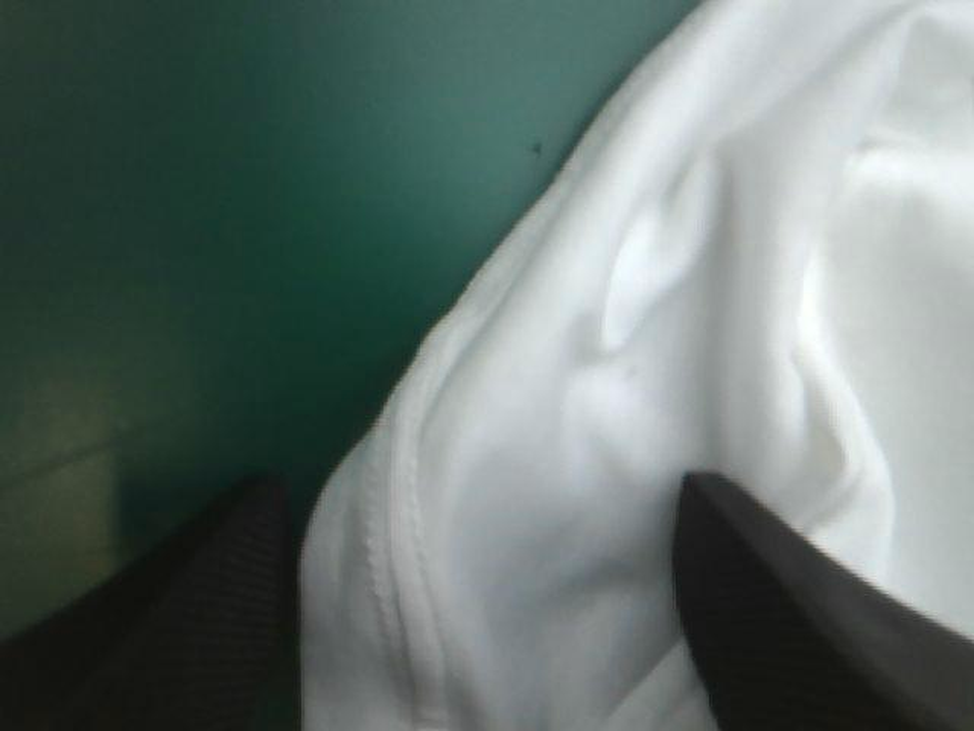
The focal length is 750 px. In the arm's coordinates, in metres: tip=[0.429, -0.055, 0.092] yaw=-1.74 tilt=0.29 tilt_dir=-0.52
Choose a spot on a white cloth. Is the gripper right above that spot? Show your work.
White cloth: at (732, 293)
Where the gripper would land: (490, 525)
Error right in the picture ≈ 0.042 m
Error up in the picture ≈ 0.036 m
Picture right, in the arm's axes = (cos(yaw), sin(yaw)) = (cos(-1.74), sin(-1.74)) = (-0.168, -0.986)
Picture up, in the arm's axes = (-sin(yaw), cos(yaw)) = (0.986, -0.168)
Move = error right · picture right + error up · picture up = 0.042 · (-0.168, -0.986) + 0.036 · (0.986, -0.168) = (0.028, -0.047) m
Goal = tip + move = (0.429, -0.055) + (0.028, -0.047) = (0.457, -0.102) m
Length of the move = √(0.028² + (-0.047)²) = 0.055 m
Lined up (within 0.02 m)? 0.055 ≥ 0.02, so no
